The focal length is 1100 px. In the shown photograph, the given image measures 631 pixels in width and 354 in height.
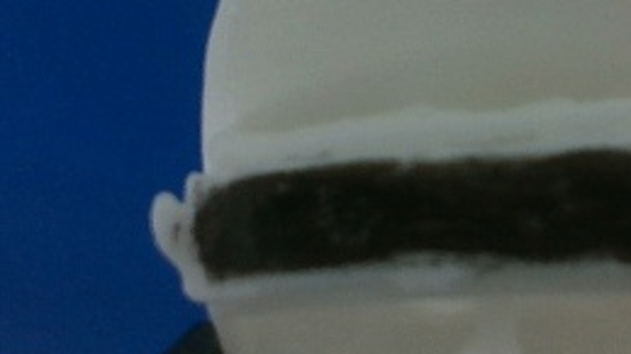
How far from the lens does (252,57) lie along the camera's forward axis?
0.314ft

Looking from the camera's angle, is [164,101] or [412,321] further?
[164,101]

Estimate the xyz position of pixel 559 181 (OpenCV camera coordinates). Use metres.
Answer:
(0.018, 0.000, 0.079)

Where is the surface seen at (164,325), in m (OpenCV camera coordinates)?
(-0.026, 0.026, 0.199)

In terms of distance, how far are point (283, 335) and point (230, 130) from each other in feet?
0.061

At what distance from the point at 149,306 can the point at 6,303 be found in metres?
0.025

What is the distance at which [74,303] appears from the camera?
0.199m

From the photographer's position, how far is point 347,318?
0.284 ft

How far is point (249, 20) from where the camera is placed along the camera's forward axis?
97 millimetres

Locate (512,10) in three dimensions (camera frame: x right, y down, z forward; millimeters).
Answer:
(16, -13, 87)

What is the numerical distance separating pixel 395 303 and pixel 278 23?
26 mm

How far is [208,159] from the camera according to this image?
0.314 feet

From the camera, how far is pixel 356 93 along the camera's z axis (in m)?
0.089

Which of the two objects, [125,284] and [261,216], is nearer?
[261,216]

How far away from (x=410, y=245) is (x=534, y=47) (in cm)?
1.9

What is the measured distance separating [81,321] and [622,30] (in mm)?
134

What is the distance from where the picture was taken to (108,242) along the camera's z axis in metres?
0.195

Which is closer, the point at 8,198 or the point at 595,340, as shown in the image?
the point at 595,340

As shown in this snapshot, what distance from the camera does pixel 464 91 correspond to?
8.6 cm

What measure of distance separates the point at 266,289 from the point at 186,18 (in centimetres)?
10.6

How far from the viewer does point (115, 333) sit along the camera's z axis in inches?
7.85
